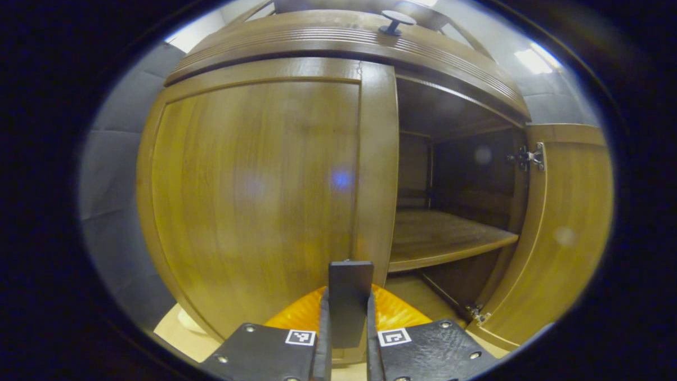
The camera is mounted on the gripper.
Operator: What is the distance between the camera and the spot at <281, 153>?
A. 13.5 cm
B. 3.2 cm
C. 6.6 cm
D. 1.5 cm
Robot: A.
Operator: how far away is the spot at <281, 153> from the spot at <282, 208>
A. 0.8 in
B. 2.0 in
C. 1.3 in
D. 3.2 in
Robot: B.
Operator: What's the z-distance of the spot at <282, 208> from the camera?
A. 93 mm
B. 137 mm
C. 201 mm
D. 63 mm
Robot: B.
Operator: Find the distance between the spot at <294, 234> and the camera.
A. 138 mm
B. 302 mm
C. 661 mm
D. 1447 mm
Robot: A.
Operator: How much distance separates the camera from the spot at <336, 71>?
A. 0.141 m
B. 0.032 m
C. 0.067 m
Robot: A.
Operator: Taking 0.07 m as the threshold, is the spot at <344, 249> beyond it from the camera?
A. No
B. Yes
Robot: B.
